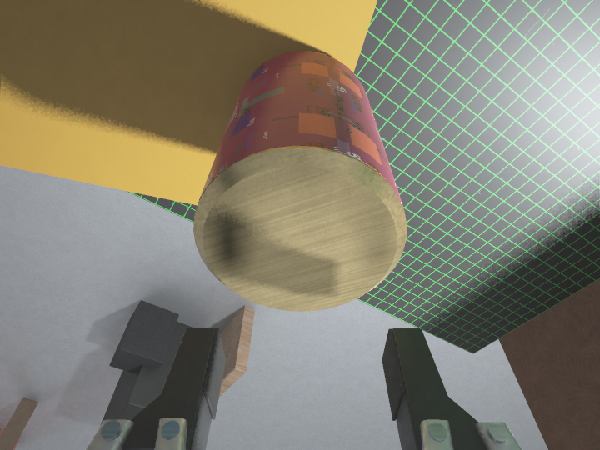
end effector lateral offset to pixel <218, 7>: left by 1.6 inches
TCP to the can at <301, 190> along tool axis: 0.8 inches
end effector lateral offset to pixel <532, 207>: right by 6.0 inches
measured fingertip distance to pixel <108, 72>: 6.9 inches
